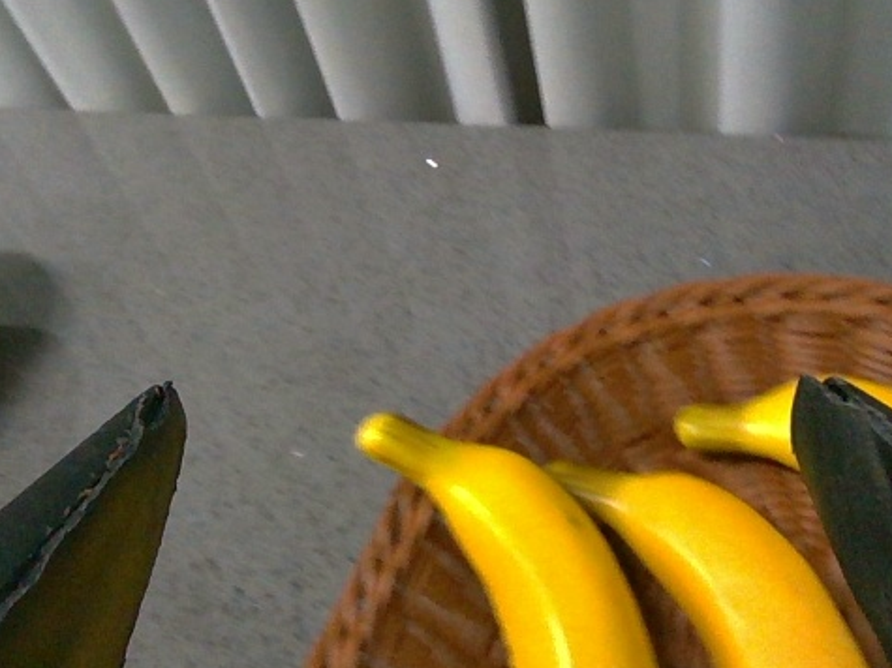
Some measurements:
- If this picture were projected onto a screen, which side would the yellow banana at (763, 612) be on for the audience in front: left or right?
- Right.
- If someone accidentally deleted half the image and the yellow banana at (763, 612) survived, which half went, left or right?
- Left.
